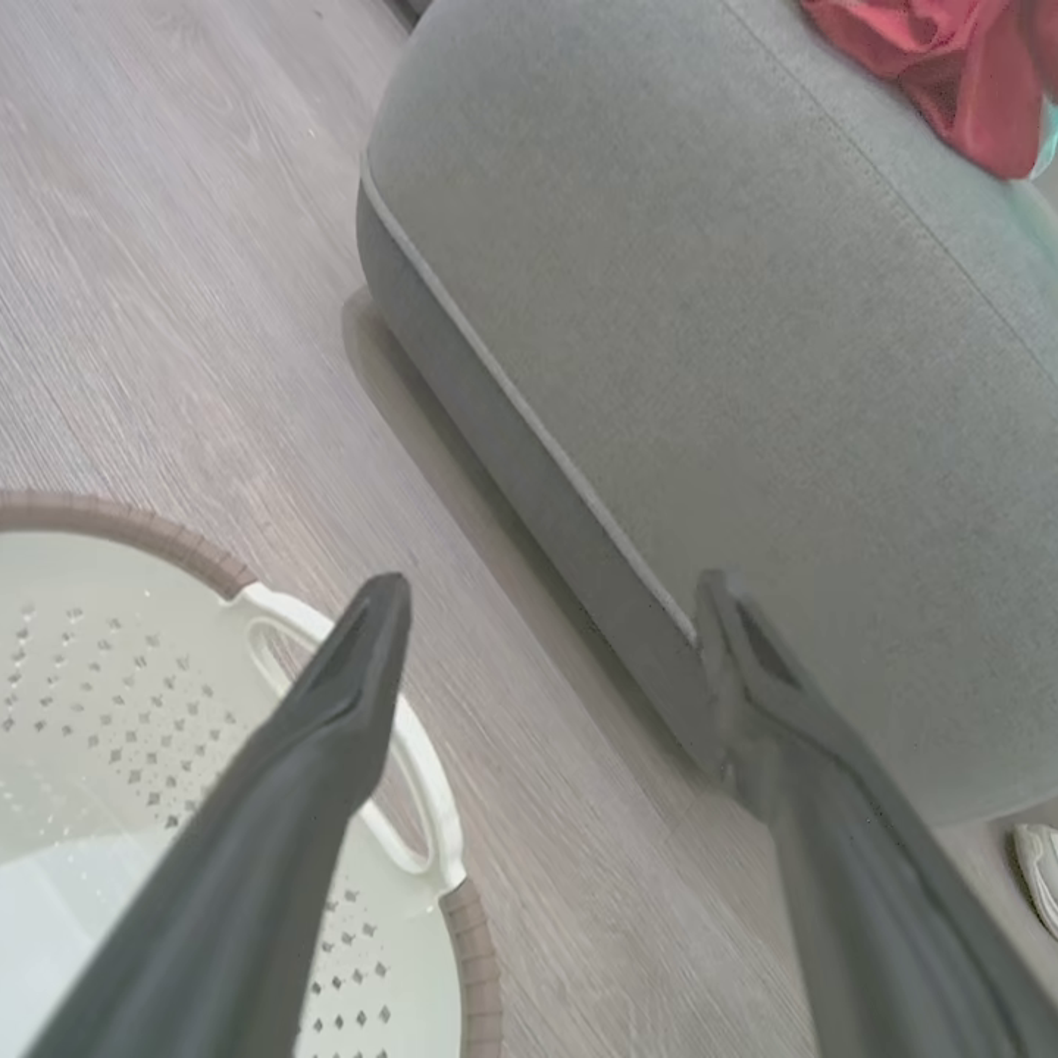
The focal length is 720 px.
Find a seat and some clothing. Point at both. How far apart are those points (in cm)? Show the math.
Seat: at (813, 368), depth ~ 36.5 cm
Clothing: at (961, 58), depth ~ 33.6 cm
Offset across the image ~ 15.8 cm
Depth offset = 36.5 - 33.6 = 2.9 cm
Straight-line distance = sqrt(offset across the image**2 + depth offset**2) = sqrt(15.8**2 + 2.9**2) = 16.1 cm
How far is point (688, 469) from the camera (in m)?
0.412
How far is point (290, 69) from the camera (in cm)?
72.3
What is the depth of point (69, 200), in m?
0.468
